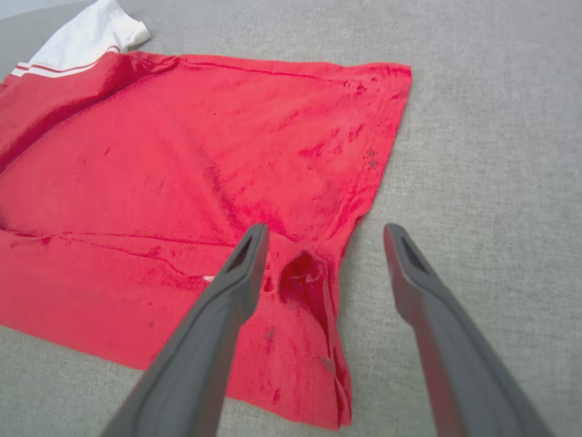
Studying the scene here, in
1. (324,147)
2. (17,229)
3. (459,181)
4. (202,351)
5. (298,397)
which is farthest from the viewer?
(17,229)

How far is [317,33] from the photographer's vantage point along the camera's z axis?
0.838 feet

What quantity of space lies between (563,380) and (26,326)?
0.32m

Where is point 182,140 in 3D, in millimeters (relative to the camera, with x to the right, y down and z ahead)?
(-81, -59, 230)

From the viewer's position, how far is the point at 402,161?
0.18 metres

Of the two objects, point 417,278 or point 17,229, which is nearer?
point 417,278

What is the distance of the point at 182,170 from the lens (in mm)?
218

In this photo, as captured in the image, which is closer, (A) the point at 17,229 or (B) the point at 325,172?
(B) the point at 325,172

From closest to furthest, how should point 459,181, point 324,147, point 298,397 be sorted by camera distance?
point 298,397, point 459,181, point 324,147

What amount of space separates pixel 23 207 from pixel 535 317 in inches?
14.13

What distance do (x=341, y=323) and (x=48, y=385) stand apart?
0.19 m

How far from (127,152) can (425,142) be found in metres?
0.22

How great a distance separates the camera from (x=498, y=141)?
0.17 metres

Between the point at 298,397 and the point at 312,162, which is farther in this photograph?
the point at 312,162

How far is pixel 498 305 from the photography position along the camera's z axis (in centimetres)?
14.3

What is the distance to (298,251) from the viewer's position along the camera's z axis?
165mm

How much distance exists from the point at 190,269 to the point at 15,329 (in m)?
0.14

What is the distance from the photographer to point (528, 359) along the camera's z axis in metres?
0.13

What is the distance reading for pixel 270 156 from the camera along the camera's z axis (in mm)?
205

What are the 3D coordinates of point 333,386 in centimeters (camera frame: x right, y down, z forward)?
(2.0, 7.9, 13.8)

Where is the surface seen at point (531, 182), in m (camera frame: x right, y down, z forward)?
(0.143, -0.021, 0.160)

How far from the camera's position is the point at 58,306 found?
202 mm

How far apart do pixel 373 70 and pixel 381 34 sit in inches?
2.07
